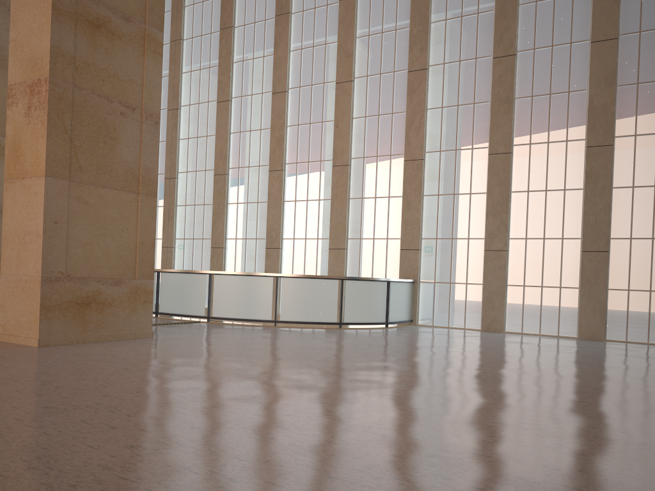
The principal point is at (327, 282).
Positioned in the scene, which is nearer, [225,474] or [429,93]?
[225,474]

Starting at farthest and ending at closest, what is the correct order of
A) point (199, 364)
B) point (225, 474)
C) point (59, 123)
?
point (59, 123), point (199, 364), point (225, 474)

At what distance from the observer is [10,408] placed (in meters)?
6.49

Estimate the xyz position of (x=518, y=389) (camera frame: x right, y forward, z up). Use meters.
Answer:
(3.06, 9.06, -1.72)

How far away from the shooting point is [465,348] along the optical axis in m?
14.8

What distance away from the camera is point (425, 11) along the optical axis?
21.9 m

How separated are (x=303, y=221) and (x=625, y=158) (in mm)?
12558

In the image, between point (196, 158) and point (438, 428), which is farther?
point (196, 158)

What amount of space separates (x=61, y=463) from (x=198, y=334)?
10.8 m

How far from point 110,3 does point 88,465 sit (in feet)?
38.4

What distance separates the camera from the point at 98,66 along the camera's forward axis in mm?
12668

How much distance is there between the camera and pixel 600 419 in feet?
23.7

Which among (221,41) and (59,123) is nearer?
(59,123)

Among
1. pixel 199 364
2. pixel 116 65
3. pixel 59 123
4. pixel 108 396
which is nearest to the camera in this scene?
pixel 108 396

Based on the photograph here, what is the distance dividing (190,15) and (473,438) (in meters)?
28.2

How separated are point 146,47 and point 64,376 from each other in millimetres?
8810

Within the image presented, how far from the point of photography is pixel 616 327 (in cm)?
1856

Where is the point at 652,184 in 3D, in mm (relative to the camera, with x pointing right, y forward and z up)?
(10408, 18113, 3142)

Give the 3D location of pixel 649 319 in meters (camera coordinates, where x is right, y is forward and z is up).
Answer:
(10.28, 18.06, -1.17)

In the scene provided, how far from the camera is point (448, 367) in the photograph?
438 inches

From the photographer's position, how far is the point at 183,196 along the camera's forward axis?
1120 inches

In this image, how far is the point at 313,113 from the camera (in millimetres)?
24620

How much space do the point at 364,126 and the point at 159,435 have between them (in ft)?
64.5
